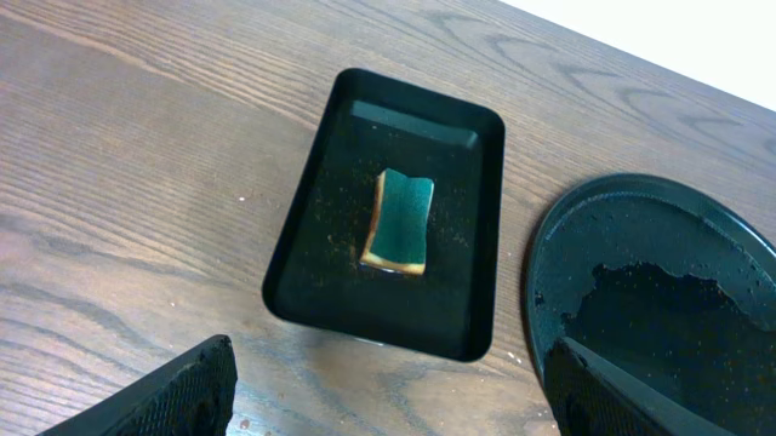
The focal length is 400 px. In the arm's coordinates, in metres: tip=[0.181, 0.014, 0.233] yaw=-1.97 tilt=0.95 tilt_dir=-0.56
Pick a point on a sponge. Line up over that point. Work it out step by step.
Sponge: pixel (394, 250)
Going straight down, the gripper lands at: (319, 399)
Error right in the image ≈ 0.052 m
Error up in the image ≈ 0.119 m
Image right, in the arm's axes = (cos(yaw), sin(yaw)) = (cos(-1.97), sin(-1.97)) = (-0.389, -0.921)
Image up, in the arm's axes = (-sin(yaw), cos(yaw)) = (0.921, -0.389)
Move = error right · image right + error up · image up = 0.052 · (-0.389, -0.921) + 0.119 · (0.921, -0.389) = (0.089, -0.094) m
Target = tip + move = (0.181, 0.014) + (0.089, -0.094) = (0.270, -0.080) m
Length of the move = √(0.089² + (-0.094)²) = 0.129 m
Lined up already (within 0.02 m)? 0.129 ≥ 0.02, so no
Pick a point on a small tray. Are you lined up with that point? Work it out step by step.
Small tray: pixel (397, 126)
Going straight down, the gripper lands at: (319, 399)
Error right in the image ≈ 0.059 m
Error up in the image ≈ 0.276 m
Image right, in the arm's axes = (cos(yaw), sin(yaw)) = (cos(-1.97), sin(-1.97)) = (-0.389, -0.921)
Image up, in the arm's axes = (-sin(yaw), cos(yaw)) = (0.921, -0.389)
Move = error right · image right + error up · image up = 0.059 · (-0.389, -0.921) + 0.276 · (0.921, -0.389) = (0.231, -0.162) m
Target = tip + move = (0.181, 0.014) + (0.231, -0.162) = (0.412, -0.148) m
Length of the move = √(0.231² + (-0.162)²) = 0.282 m
Lined up (within 0.02 m)? 0.282 ≥ 0.02, so no
